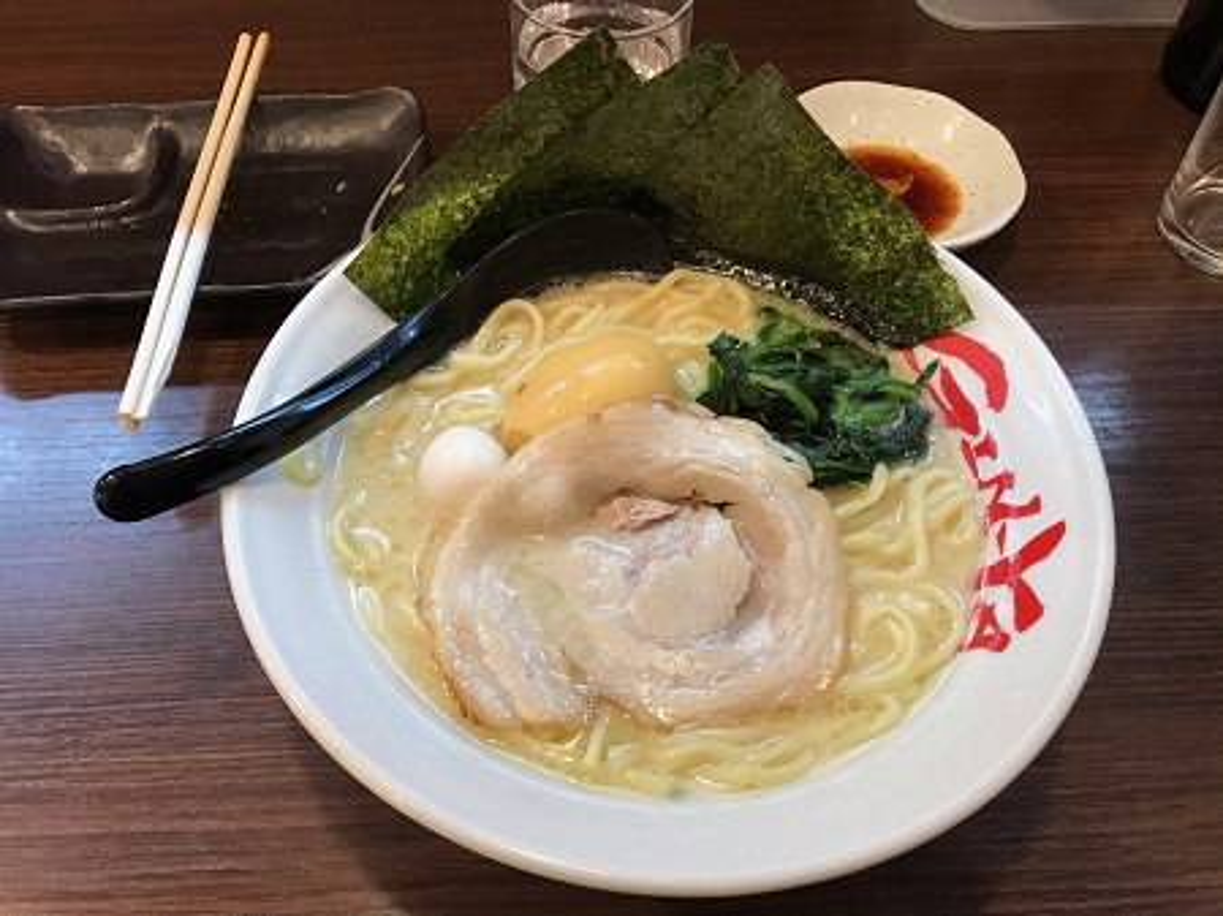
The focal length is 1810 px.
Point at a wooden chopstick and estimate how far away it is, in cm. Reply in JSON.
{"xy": [191, 235], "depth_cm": 55.3}
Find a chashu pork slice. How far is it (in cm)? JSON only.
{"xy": [640, 574], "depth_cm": 46.2}
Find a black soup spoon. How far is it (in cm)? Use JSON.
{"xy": [387, 357], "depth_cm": 49.8}
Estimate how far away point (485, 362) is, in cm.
52.7
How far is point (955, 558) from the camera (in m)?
0.487
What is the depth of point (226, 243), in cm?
59.0
